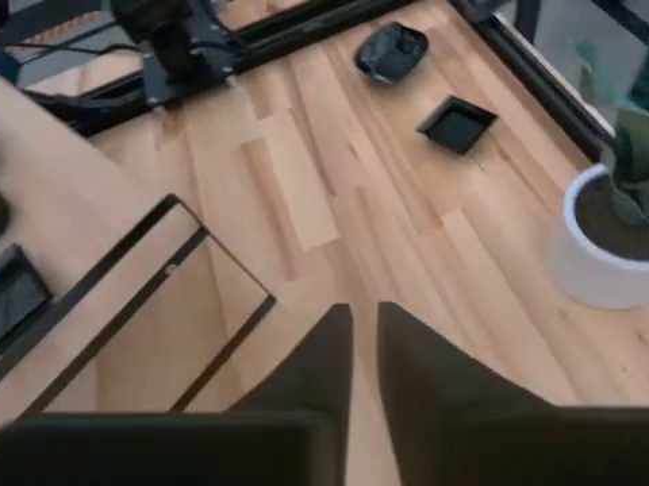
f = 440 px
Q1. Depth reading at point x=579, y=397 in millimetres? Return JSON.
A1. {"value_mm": 325}

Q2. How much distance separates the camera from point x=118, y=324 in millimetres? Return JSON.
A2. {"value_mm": 280}

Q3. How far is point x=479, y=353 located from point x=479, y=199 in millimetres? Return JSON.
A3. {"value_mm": 152}

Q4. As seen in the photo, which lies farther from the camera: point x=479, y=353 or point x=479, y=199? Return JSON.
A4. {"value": "point x=479, y=199"}

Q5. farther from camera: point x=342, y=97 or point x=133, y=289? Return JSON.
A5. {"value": "point x=342, y=97"}

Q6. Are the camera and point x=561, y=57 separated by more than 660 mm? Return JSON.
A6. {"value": true}

